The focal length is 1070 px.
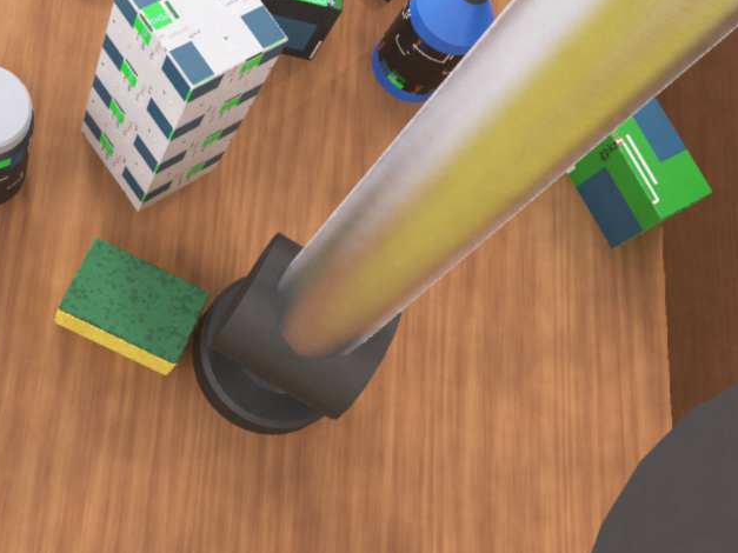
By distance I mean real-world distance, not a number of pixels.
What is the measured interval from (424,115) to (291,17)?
0.371 meters

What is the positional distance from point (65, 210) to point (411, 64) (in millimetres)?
297

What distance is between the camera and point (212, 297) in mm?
796

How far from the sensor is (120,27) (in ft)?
2.131

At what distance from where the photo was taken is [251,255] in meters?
0.817

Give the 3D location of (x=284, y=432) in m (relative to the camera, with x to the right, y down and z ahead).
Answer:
(-0.061, 0.113, 0.770)

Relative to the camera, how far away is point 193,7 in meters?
0.633

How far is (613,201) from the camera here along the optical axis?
35.92 inches

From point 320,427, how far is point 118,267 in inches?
7.54

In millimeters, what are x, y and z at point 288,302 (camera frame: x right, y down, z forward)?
(-49, 16, 649)

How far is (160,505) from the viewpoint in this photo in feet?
2.415

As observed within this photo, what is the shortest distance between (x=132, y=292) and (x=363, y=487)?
8.81 inches

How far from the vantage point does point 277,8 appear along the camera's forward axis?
0.820m

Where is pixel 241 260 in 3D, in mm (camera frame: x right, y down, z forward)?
(-97, -12, 813)

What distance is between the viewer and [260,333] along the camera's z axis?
2.202 feet

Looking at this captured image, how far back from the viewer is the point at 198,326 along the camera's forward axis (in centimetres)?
77.4
